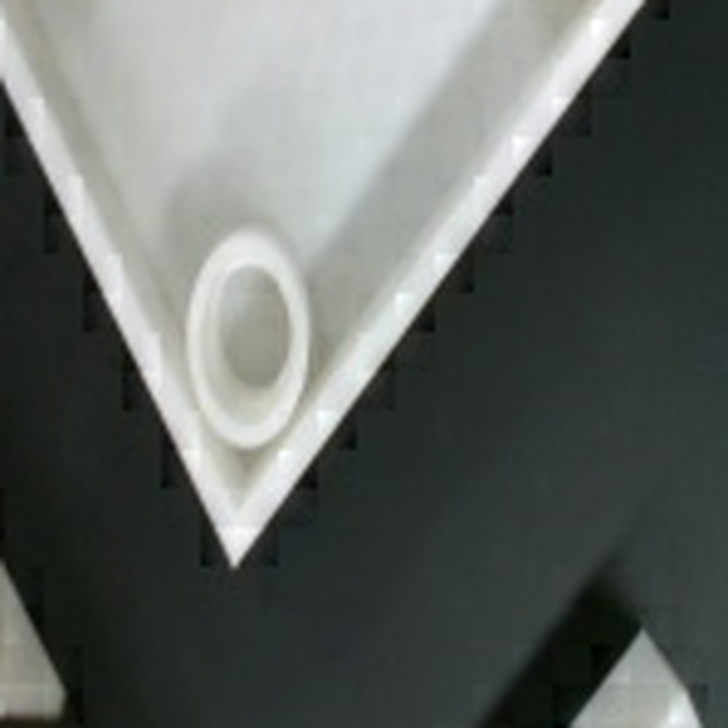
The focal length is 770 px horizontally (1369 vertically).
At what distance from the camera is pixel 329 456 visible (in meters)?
0.24

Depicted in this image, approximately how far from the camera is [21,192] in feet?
0.76

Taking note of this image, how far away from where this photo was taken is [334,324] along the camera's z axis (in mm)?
235

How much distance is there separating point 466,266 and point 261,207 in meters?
0.06

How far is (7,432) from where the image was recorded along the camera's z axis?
0.23m

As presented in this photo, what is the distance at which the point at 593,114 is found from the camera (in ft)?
0.78

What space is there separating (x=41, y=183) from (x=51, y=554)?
2.51 inches

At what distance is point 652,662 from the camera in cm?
23.7

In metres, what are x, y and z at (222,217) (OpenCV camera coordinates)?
(-0.043, -0.025, 0.231)

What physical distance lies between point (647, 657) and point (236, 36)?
164 millimetres

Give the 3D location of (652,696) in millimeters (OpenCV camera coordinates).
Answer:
(86, 56, 231)

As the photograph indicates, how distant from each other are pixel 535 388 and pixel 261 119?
0.10 meters

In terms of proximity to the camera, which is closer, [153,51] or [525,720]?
[153,51]

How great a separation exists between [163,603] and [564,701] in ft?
0.42

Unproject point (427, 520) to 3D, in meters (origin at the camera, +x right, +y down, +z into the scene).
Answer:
(0.020, 0.028, 0.244)

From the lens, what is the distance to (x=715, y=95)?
240 millimetres

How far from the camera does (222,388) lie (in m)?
0.22

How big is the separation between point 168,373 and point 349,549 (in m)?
0.07

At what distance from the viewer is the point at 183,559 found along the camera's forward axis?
0.24 m
